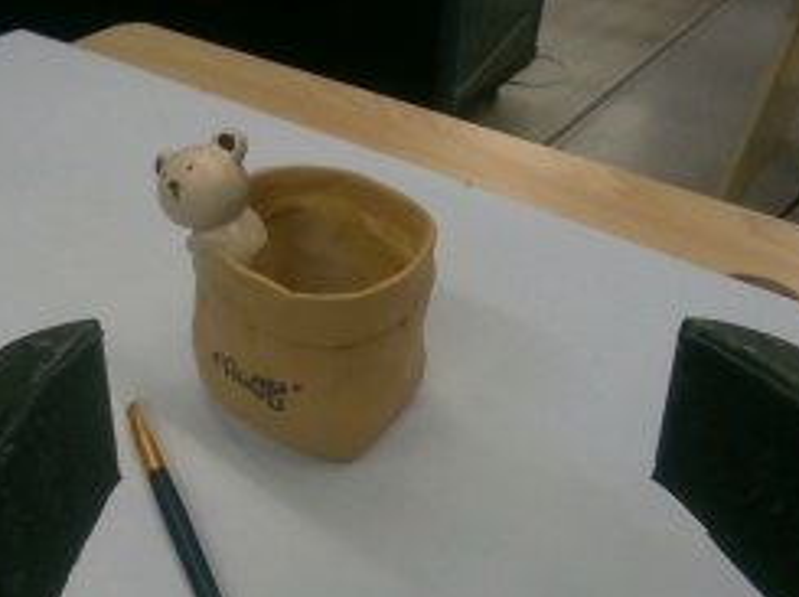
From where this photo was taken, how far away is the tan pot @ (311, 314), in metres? 0.203 m
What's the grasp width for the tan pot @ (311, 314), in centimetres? 7.5 cm
